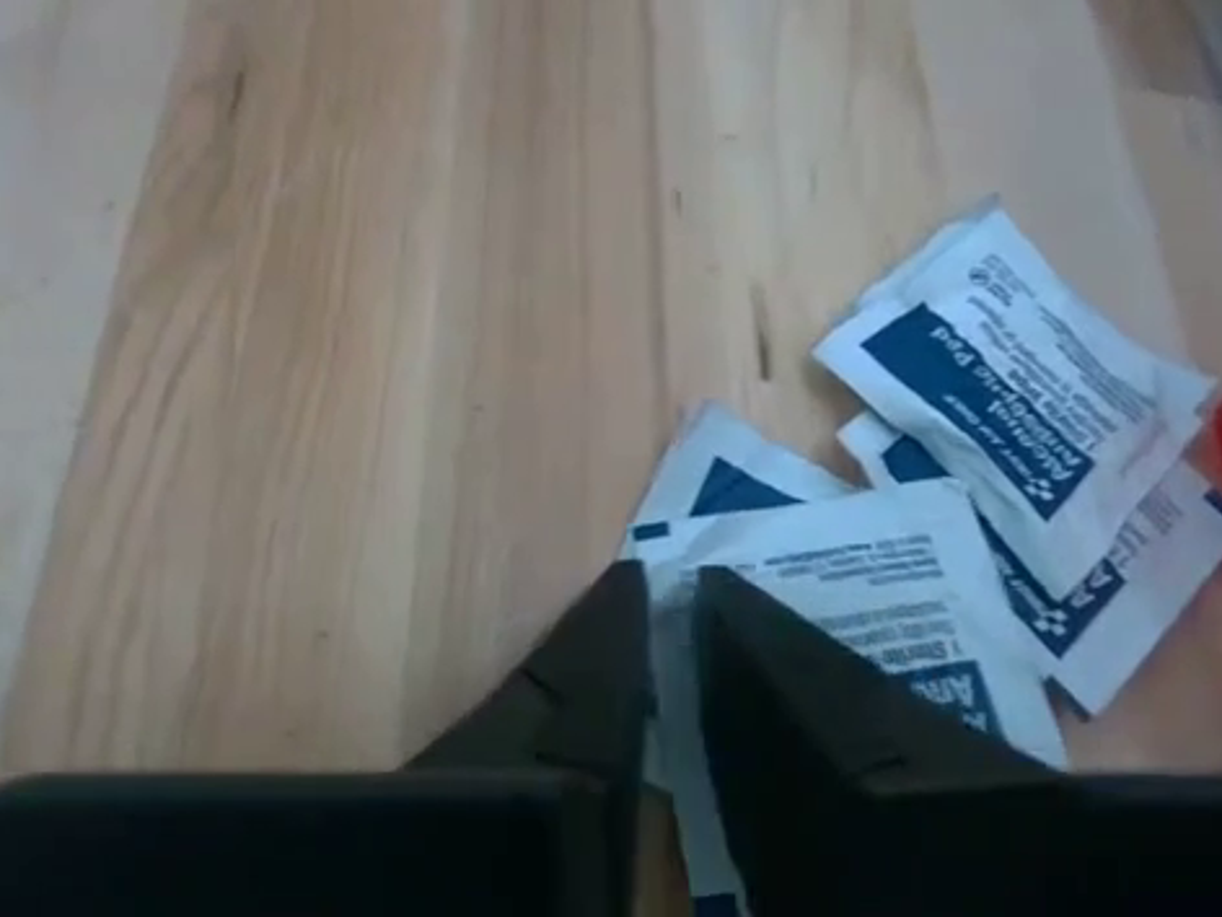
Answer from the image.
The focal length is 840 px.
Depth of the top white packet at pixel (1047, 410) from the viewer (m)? 0.098
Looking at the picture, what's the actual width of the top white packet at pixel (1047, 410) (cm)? 3.8
